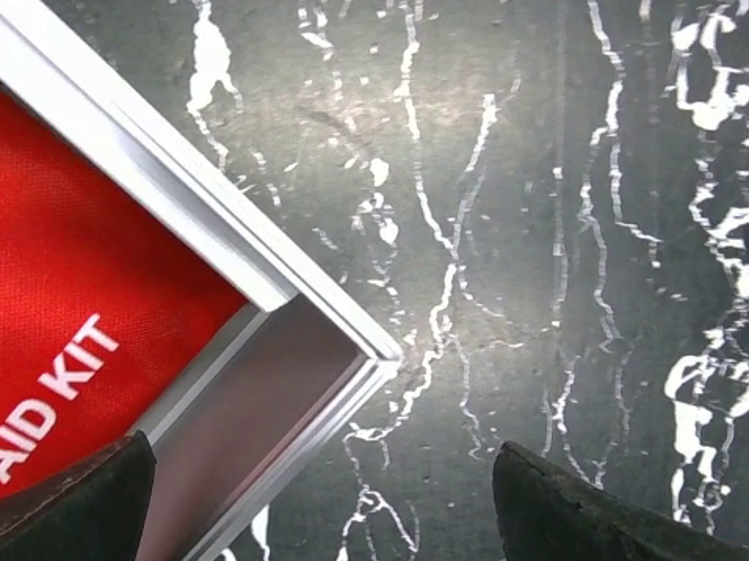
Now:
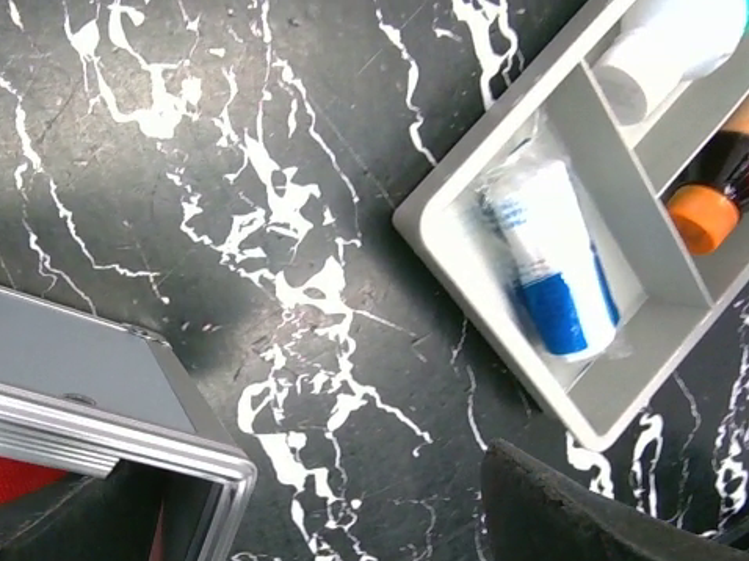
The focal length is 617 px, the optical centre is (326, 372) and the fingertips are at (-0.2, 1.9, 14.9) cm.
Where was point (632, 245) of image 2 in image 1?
out of view
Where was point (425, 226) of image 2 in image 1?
out of view
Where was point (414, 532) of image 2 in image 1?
out of view
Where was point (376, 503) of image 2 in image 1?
[742, 496]
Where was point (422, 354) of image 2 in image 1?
out of view
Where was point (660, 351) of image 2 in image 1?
out of view
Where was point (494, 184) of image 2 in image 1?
out of view
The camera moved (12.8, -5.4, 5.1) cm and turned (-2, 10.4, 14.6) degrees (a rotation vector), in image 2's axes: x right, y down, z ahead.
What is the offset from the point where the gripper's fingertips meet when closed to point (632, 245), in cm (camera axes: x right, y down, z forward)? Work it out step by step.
Match in image 1: out of view, so can't triangulate
Depth by eye ≈ 27.7 cm
Right of the camera ≈ 13.9 cm
Down from the camera ≈ -5.8 cm
Offset = (right, down, depth) − fingertips = (13.9, -5.8, 27.7) − (-0.2, 1.9, 14.9) = (14.1, -7.7, 12.8) cm
Between the fingers? no
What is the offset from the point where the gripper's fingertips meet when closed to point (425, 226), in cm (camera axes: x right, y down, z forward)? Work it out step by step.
Match in image 1: out of view, so can't triangulate
Depth by eye ≈ 20.7 cm
Right of the camera = (x − centre x) × depth ÷ focal length = (425 − 326) × 20.7 ÷ 617 = 3.3 cm
Down from the camera = (y − centre y) × depth ÷ focal length = (226 − 372) × 20.7 ÷ 617 = -4.9 cm
Offset = (right, down, depth) − fingertips = (3.3, -4.9, 20.7) − (-0.2, 1.9, 14.9) = (3.5, -6.8, 5.8) cm
Between the fingers? no
